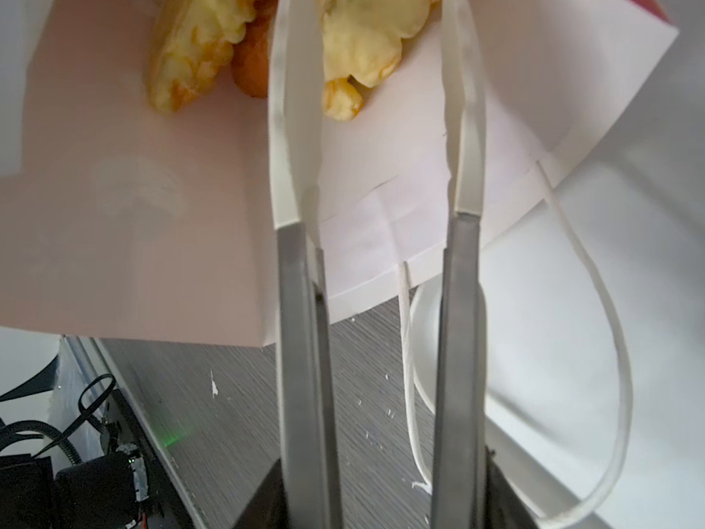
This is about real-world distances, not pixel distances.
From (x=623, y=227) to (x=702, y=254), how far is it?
2.4 cm

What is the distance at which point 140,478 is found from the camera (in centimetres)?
42.8

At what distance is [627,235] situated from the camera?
14.1 centimetres

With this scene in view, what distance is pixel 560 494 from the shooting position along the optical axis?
160 millimetres

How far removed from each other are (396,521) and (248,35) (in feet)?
0.812

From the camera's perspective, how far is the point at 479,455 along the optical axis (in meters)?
0.074

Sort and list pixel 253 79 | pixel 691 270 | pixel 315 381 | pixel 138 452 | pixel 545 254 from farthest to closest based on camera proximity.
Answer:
pixel 138 452
pixel 253 79
pixel 545 254
pixel 691 270
pixel 315 381

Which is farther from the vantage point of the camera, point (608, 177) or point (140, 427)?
point (140, 427)

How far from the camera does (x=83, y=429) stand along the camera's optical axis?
48.0 cm

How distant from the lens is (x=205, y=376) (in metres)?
0.361

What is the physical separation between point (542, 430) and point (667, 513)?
1.76 inches

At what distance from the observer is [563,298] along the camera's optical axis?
157 mm

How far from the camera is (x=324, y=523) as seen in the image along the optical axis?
75 mm

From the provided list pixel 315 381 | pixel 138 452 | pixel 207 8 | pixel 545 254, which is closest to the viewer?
pixel 315 381

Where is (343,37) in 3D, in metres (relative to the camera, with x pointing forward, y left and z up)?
(0.163, 0.003, 0.086)

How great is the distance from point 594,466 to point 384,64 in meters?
0.170

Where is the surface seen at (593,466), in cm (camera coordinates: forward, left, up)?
(15.2, -9.1, -7.1)

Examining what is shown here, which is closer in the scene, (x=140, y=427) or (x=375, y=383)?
(x=375, y=383)

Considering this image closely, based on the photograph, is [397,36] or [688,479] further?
[397,36]

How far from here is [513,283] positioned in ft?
0.561

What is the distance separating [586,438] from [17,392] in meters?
0.752

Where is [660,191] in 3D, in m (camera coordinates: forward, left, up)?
(0.133, -0.106, 0.023)

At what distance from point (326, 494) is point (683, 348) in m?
0.128
